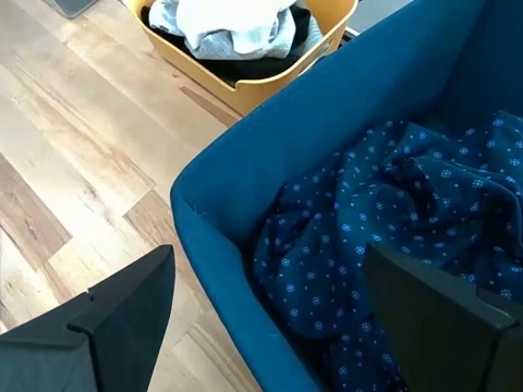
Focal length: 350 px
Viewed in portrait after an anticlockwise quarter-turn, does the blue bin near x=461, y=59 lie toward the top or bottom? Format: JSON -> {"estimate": "top"}
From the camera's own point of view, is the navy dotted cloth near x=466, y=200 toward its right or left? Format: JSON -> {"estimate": "right"}
